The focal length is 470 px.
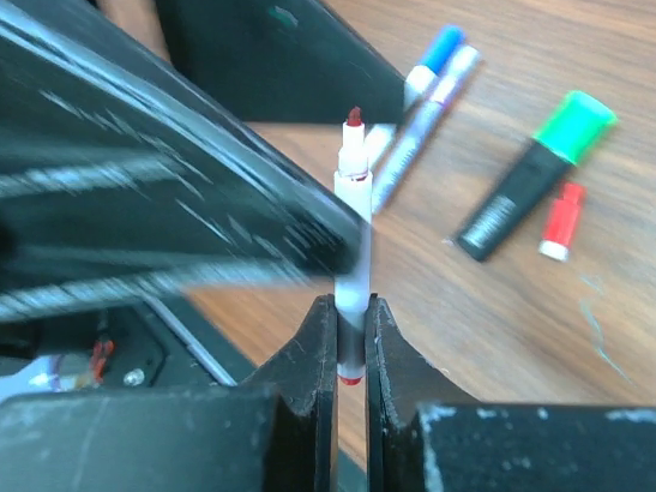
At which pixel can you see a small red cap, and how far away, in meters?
(560, 220), 0.244 meters

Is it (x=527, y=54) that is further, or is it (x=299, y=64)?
(x=527, y=54)

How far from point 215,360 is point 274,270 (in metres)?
0.318

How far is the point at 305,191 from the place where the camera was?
0.263 ft

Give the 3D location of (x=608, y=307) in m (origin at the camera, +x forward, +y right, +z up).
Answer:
(0.239, 0.148, -0.033)

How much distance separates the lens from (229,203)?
3.21 inches

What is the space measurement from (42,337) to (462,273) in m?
0.336

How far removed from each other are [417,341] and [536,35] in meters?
0.198

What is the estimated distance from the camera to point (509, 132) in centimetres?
27.6

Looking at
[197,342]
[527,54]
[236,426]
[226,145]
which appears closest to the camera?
[236,426]

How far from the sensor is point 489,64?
0.287m

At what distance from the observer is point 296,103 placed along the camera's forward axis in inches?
5.70

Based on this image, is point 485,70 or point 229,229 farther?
point 485,70

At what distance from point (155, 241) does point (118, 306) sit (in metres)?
0.393

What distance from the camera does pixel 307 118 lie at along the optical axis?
0.481 ft

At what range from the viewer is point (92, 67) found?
0.070 m

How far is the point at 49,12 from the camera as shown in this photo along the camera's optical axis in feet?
0.221

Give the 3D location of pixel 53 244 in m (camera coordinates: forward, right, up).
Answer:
(0.095, -0.054, 0.000)
